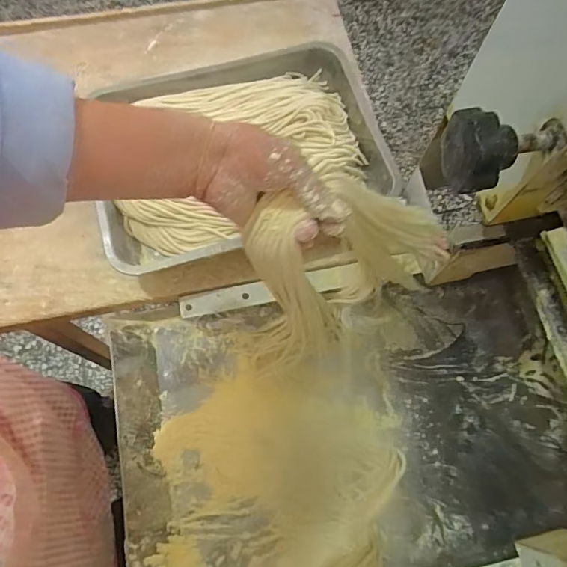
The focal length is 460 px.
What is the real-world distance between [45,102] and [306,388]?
48.1 cm

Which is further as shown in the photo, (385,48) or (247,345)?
(385,48)

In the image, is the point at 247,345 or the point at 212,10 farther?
the point at 212,10

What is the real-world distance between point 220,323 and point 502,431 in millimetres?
424

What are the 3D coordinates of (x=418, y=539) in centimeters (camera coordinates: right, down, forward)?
(17.0, 32.3, 58.0)

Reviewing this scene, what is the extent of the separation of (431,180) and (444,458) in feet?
1.219

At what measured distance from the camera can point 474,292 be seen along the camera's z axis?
0.696 meters

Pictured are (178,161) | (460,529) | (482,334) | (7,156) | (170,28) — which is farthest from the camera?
(170,28)

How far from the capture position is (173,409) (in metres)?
0.624

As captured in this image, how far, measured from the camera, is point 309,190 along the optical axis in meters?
0.327

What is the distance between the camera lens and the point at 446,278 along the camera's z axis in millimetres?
615

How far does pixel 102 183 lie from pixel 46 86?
65 mm

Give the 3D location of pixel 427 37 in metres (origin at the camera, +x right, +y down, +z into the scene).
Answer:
(0.529, -0.906, 1.689)

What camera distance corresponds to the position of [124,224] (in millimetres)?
620

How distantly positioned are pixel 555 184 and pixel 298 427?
1.380 feet

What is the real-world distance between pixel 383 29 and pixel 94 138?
1.726 m

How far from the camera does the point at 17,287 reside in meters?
0.616

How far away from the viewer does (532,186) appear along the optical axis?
40.2cm

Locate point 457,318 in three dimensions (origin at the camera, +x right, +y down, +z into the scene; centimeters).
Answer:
(25.9, 5.2, 68.5)

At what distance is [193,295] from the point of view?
0.619m

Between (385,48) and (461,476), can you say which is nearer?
(461,476)

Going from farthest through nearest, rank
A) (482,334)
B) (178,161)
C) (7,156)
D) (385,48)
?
(385,48) → (482,334) → (178,161) → (7,156)

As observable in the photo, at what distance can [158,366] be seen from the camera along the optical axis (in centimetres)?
64.3
